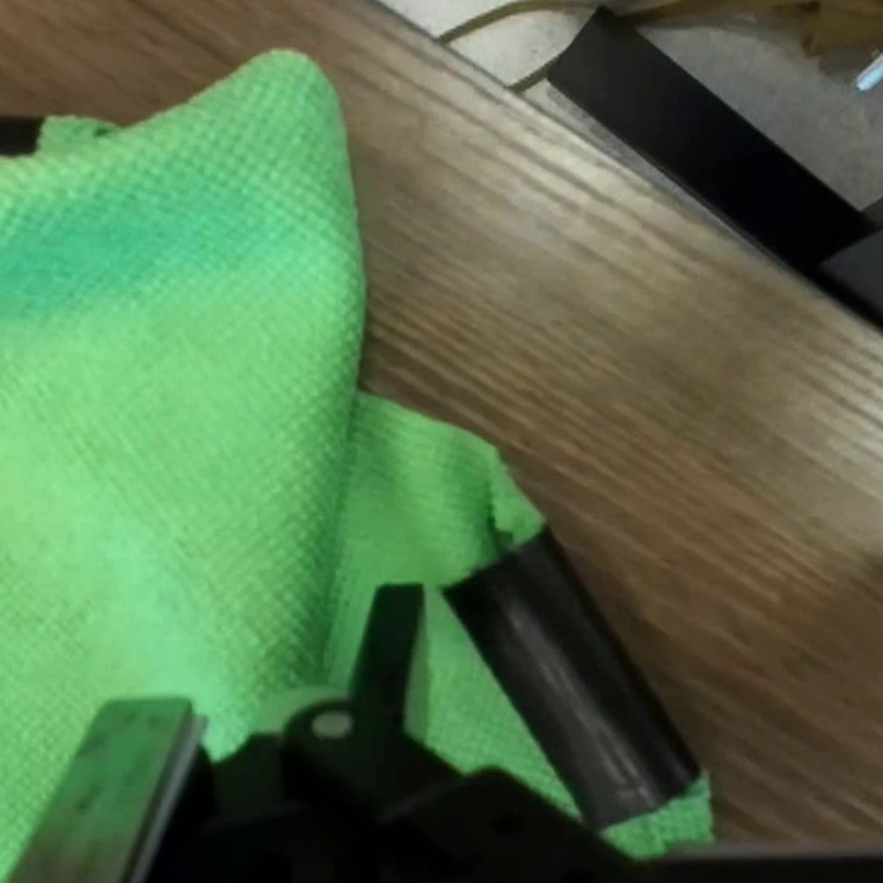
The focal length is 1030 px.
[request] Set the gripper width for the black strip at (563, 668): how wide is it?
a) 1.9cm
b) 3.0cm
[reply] a)
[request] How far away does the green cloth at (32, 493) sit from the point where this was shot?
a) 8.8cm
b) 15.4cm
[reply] b)
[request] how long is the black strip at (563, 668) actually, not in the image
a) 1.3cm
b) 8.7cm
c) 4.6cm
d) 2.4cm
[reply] c)
